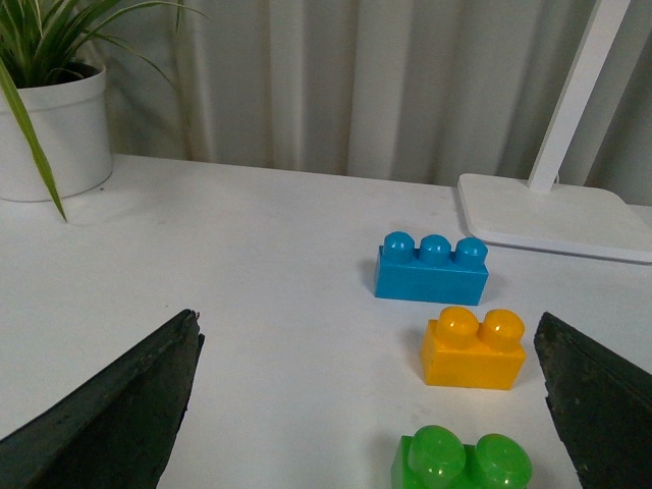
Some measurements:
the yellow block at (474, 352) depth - 28.4 cm
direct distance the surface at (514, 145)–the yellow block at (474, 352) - 46.3 cm
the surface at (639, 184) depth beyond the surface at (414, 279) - 23.7 cm
